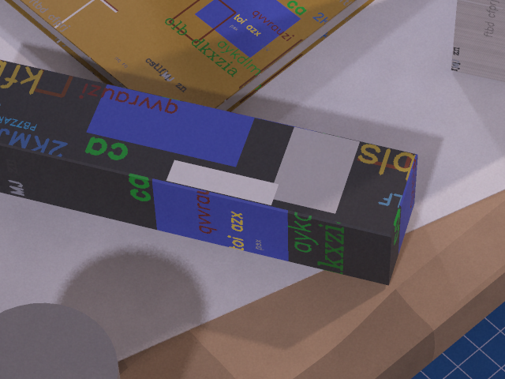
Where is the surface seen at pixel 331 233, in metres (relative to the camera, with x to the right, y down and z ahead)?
(0.032, 0.018, 0.851)

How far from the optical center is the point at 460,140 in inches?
35.96

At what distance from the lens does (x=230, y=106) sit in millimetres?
925

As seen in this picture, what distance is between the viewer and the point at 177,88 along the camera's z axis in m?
0.919

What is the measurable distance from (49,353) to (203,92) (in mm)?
198

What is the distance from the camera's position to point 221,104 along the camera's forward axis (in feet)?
3.013

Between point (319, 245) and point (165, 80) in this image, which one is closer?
point (319, 245)

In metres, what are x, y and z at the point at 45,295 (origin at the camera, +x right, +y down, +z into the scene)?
(-0.086, 0.044, 0.871)

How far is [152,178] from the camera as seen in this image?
860 mm

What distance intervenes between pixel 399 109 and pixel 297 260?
94 millimetres

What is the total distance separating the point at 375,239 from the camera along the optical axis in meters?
0.846

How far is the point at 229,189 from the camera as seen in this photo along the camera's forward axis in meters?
0.856

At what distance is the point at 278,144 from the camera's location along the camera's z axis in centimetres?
86.8

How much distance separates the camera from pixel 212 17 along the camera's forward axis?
94.2 cm

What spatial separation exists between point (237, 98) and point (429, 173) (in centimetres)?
9.2

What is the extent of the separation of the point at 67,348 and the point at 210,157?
13.8 centimetres

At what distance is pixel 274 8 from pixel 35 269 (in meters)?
0.166

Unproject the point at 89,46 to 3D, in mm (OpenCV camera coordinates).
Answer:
(-73, -64, 934)

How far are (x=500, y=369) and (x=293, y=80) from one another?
981 millimetres
